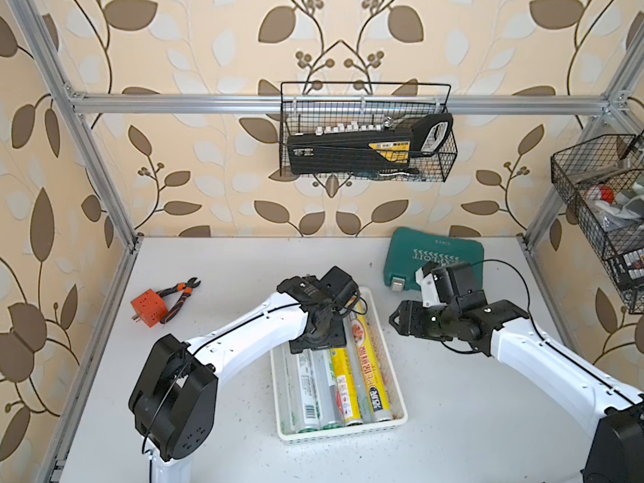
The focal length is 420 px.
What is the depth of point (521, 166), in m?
1.073
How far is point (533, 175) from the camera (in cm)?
109.1
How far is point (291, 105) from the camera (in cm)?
91.4
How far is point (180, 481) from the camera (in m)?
0.595
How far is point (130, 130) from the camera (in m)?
1.006
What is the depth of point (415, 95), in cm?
92.9
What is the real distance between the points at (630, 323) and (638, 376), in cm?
11.1
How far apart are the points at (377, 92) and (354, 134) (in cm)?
16.4
